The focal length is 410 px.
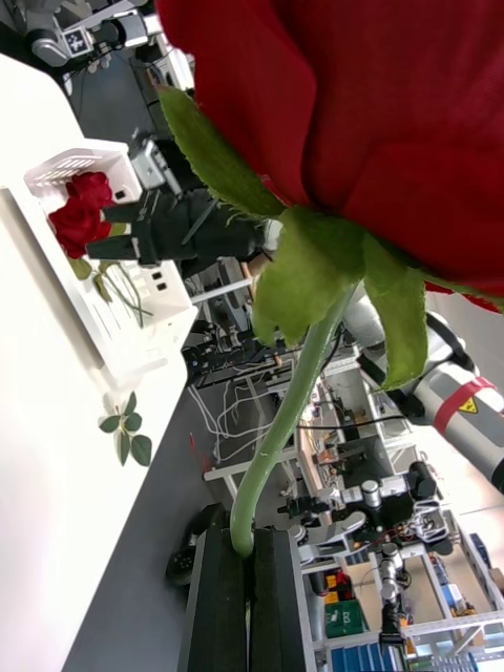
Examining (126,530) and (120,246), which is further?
(126,530)

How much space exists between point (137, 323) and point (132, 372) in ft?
0.678

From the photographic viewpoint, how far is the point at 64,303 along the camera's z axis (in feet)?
2.098

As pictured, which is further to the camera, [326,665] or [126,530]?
[326,665]

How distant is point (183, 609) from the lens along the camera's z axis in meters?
2.124

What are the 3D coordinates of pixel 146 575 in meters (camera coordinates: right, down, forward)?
(-0.488, 1.132, 1.927)

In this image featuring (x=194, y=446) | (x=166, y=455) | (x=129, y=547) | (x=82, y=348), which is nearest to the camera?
(x=82, y=348)

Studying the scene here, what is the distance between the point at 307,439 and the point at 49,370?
2685 millimetres

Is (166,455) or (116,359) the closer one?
(116,359)

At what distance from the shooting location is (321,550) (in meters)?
2.247

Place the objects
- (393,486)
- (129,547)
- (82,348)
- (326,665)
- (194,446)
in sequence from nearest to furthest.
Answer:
(82,348) → (129,547) → (393,486) → (194,446) → (326,665)

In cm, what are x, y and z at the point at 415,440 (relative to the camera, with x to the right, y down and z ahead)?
(220.9, 139.3, 548.1)

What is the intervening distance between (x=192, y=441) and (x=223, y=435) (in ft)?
2.018

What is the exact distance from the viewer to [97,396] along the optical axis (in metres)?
0.651

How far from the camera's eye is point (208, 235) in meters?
0.490

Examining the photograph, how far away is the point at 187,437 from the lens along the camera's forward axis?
2.845 metres

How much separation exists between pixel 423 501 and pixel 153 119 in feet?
13.338

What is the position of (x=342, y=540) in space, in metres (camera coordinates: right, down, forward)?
(0.505, 1.110, 2.224)

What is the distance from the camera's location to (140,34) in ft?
5.427

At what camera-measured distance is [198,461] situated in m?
2.906

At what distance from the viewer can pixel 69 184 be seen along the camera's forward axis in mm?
733

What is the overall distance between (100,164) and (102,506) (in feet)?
1.940

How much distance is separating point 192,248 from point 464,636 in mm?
4555
